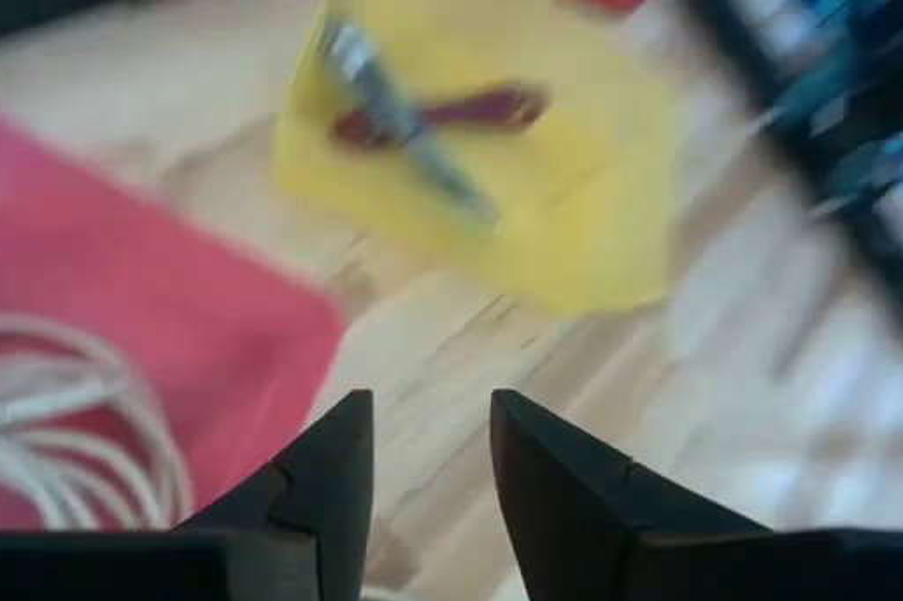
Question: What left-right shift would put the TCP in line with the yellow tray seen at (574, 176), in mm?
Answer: Right 136mm.

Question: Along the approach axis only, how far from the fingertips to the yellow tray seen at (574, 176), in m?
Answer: 0.355m.

